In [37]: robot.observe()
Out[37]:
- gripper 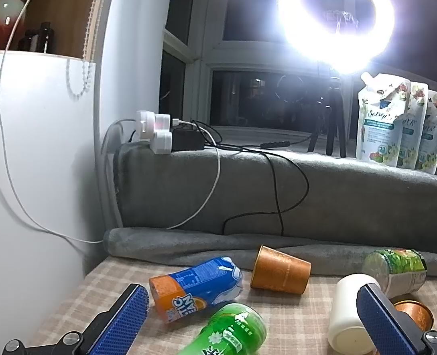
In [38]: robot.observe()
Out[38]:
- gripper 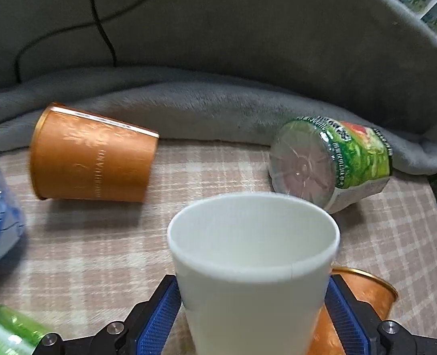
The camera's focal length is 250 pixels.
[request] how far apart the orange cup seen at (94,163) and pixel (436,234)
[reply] Straight line: 43.3 cm.
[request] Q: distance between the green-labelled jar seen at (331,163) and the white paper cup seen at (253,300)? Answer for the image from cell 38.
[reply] I'd say 11.8 cm.
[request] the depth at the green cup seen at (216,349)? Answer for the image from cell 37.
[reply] 18.9 cm, roughly.
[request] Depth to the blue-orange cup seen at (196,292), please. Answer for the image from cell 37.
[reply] 28.5 cm, roughly.
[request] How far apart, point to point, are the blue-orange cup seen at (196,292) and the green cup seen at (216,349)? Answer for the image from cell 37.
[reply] I get 10.0 cm.
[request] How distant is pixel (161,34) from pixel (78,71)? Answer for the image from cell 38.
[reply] Roughly 7.9 cm.
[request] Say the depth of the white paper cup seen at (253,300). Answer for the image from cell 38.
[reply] Around 7.2 cm.
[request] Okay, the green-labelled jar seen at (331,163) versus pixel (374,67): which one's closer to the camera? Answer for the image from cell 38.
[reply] Looks like the green-labelled jar seen at (331,163).
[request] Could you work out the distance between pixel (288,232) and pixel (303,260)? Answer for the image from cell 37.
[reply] My estimate is 8.3 cm.
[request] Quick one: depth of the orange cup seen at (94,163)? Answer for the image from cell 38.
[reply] Its depth is about 13.9 cm.
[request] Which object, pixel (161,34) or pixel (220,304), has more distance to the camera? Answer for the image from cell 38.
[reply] My answer is pixel (161,34).
